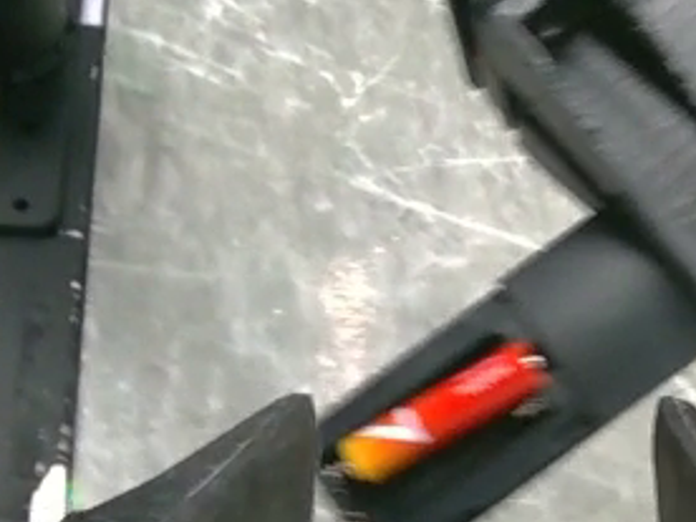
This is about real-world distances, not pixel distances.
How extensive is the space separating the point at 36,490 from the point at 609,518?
0.799 ft

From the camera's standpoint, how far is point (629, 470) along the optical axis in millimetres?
454

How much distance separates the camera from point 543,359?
7.75 inches

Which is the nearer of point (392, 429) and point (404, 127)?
point (392, 429)

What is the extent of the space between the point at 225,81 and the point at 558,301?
346mm

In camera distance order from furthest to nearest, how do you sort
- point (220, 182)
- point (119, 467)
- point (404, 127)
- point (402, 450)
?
point (404, 127)
point (220, 182)
point (119, 467)
point (402, 450)

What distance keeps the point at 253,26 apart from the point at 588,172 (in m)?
0.361

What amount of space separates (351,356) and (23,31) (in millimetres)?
196

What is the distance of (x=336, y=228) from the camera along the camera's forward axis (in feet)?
1.598

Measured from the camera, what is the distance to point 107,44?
0.512 m

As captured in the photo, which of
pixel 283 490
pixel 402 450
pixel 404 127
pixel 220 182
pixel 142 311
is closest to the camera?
pixel 283 490

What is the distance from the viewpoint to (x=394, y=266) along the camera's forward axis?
483 millimetres

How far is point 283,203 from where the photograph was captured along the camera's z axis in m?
0.489

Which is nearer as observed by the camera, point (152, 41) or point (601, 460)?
point (601, 460)

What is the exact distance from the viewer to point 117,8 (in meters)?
0.523

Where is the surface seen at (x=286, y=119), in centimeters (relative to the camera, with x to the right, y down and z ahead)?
(-2.9, -7.0, 51.1)

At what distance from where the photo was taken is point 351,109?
521 mm

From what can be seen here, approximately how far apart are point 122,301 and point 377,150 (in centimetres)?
14.7

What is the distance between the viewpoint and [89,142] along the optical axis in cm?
48.3

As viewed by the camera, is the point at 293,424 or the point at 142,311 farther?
the point at 142,311

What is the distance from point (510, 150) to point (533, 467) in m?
0.348

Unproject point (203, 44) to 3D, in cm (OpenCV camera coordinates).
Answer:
(-7.1, -10.9, 52.3)

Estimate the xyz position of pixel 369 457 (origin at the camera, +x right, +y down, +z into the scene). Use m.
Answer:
(0.004, 0.039, 0.195)
